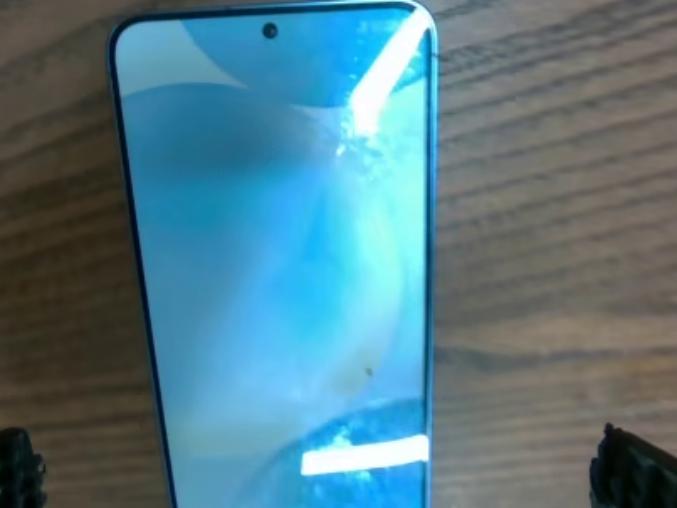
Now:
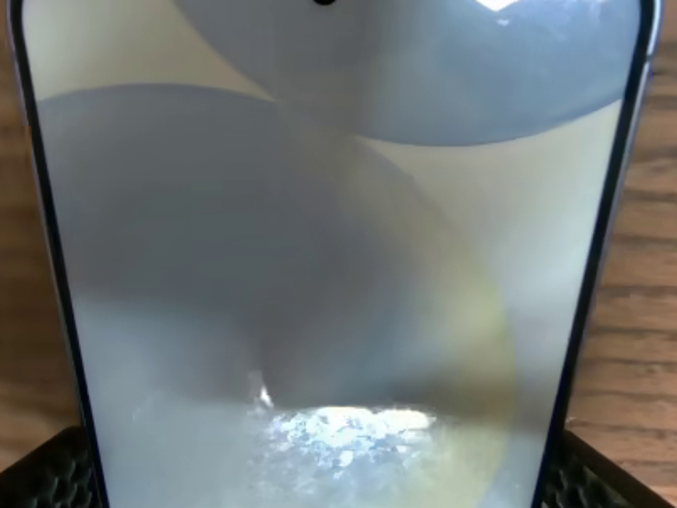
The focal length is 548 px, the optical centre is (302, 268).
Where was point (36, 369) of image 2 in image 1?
[118, 362]
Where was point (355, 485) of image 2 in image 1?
[321, 367]
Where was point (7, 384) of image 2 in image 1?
[103, 378]
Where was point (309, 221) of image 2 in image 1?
[239, 216]
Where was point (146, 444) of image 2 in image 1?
[193, 378]
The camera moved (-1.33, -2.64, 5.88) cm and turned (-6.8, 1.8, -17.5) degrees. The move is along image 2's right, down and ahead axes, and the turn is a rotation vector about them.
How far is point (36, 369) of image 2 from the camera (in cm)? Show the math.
Match in image 1: (118, 362)
Lens distortion: small
With the camera's turn undone = (118, 362) rotated by (6.8, -1.8, 17.5) degrees = (90, 236)
Shift in y = 236 - 369 = -133 px
Pixels from centre = 236 - 268 = -32 px
Depth = (focal length * move down - pixels from centre * move ahead) / shift = (548 * (-2.64) - (-32) * 5.88) / (-133) = (-1446.72 - (-188.16)) / (-133) = -1258.56 / (-133) = 9.5 cm
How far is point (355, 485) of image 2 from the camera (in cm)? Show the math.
Match in image 1: (321, 367)
Lens distortion: small
With the camera's turn undone = (321, 367) rotated by (6.8, -1.8, 17.5) degrees = (283, 300)
Shift in y = 300 - 485 = -185 px
Pixels from centre = 300 - 268 = 32 px
Depth = (focal length * move down - pixels from centre * move ahead) / shift = (548 * (-2.64) - 32 * 5.88) / (-185) = (-1446.72 - 188.16) / (-185) = -1634.88 / (-185) = 8.8 cm
